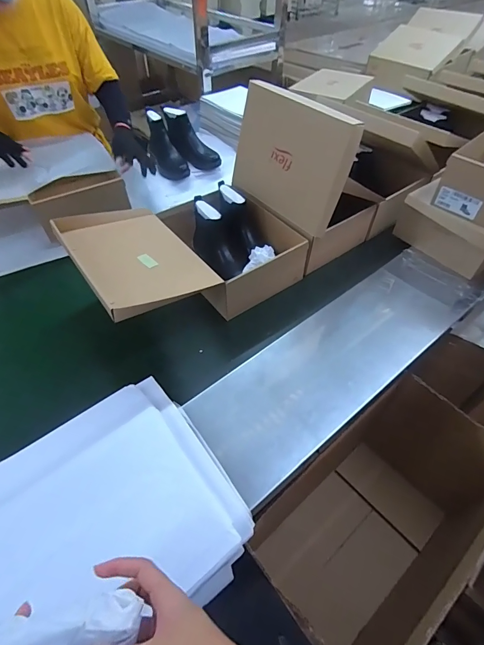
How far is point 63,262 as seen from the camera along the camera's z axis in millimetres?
1033

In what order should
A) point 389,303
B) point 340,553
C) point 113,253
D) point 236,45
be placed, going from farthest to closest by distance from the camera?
point 236,45 > point 340,553 > point 389,303 > point 113,253

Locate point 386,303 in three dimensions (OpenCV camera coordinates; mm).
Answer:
(363, -48, 889)

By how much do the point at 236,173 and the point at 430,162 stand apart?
528mm

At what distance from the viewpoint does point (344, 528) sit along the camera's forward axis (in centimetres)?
122.1

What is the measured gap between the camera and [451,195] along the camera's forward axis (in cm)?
88.2

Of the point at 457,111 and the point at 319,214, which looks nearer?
the point at 319,214

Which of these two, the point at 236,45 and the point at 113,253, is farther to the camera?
the point at 236,45

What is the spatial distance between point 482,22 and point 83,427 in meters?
2.657

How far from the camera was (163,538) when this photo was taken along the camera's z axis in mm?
544

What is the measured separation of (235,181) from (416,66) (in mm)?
1473

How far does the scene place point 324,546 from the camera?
3.867 ft

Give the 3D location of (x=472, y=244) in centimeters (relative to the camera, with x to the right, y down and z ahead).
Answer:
(57.5, -19.4, 88.4)

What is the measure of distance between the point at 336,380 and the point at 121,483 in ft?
1.480

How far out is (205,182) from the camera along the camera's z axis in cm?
130.7

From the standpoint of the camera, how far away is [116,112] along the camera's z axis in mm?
1260

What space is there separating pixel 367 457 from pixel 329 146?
1.082m

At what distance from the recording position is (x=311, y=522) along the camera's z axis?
1.220 metres

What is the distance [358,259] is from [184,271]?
529 millimetres

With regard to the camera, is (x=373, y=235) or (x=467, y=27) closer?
(x=373, y=235)

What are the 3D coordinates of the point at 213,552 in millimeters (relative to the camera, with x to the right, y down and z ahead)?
(-42, 338, 518)

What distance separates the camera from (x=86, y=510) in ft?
1.846

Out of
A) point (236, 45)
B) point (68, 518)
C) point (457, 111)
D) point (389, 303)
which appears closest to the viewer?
point (68, 518)
